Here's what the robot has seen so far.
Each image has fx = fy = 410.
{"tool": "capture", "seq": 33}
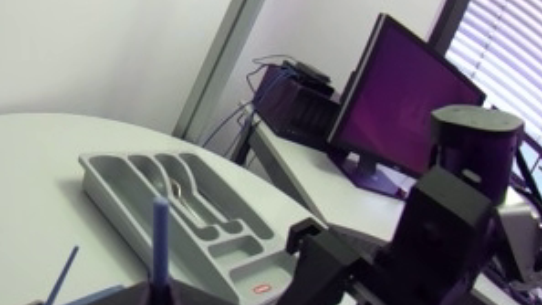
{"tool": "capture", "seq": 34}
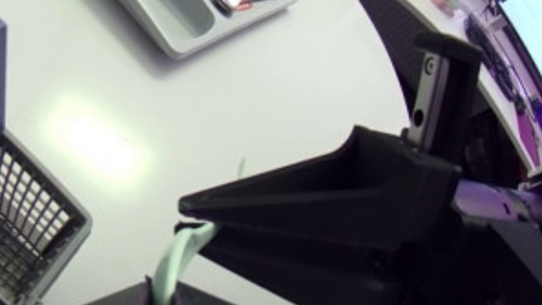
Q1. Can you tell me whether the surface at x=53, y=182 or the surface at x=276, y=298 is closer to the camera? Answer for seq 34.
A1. the surface at x=53, y=182

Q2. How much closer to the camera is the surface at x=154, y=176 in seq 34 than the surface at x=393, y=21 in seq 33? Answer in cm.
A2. 89.2 cm

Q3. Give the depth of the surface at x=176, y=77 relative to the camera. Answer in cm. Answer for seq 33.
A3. 130.3 cm

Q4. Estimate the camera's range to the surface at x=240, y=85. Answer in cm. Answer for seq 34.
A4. 46.4 cm

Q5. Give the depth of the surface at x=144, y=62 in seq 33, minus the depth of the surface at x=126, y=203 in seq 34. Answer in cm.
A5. 79.3 cm

